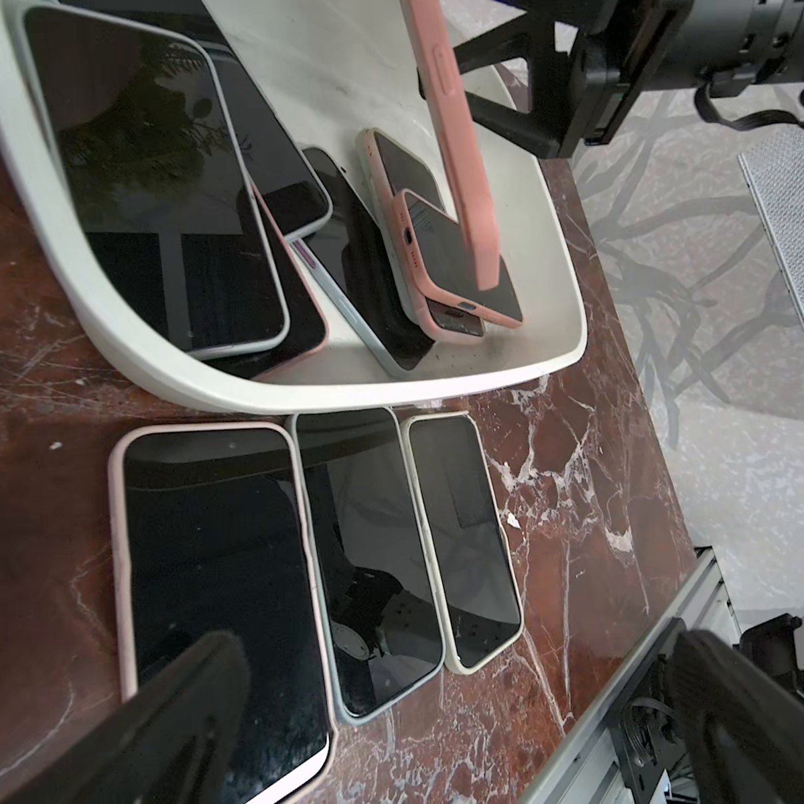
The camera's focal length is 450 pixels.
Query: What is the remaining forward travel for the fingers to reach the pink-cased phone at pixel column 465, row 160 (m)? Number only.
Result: 0.11
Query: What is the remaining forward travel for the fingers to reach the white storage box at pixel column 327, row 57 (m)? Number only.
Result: 0.34
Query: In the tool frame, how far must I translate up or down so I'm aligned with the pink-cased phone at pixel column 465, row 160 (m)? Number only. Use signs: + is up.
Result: 0.09
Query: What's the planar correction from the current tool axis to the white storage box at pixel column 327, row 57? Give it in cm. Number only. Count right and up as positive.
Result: [-10, 15]
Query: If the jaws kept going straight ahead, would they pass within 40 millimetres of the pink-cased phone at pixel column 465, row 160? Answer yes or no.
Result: No.
